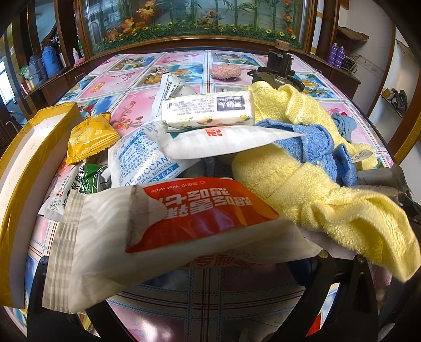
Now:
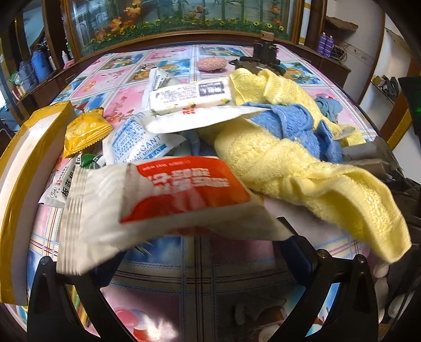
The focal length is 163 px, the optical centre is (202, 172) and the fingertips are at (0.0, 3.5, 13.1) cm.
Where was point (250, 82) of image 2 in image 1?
[270, 97]
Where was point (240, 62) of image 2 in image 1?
[258, 73]
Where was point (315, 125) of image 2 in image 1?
[334, 148]
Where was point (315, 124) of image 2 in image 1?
[335, 147]
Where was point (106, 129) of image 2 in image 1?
[112, 137]
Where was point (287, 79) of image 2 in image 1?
[309, 96]
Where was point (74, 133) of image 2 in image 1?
[78, 139]
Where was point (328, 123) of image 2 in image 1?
[346, 145]
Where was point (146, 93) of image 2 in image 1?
[156, 99]
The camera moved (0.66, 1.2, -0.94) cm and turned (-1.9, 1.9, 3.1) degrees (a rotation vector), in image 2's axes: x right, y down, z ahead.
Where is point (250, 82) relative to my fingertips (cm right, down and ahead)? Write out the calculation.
In image 1: (270, 97)
Lens distortion: too large to triangulate
Depth ≈ 12.7 cm
Right of the camera ≈ 4.4 cm
Down from the camera ≈ -8.2 cm
Offset = (right, down, depth) − fingertips = (4.4, -8.2, 12.7) − (0.0, 3.5, 13.1) = (4.4, -11.7, -0.4) cm
Is that point where the fingertips would close? no
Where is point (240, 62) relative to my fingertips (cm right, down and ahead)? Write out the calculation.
In image 1: (258, 73)
Lens distortion: too large to triangulate
Depth ≈ 15.6 cm
Right of the camera ≈ 4.5 cm
Down from the camera ≈ -13.1 cm
Offset = (right, down, depth) − fingertips = (4.5, -13.1, 15.6) − (0.0, 3.5, 13.1) = (4.5, -16.6, 2.5) cm
Is that point where the fingertips would close? no
